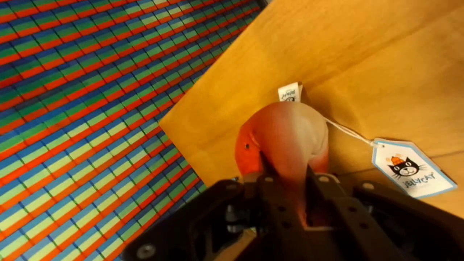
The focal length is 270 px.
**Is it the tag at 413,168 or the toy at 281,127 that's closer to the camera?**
The toy is the nearer one.

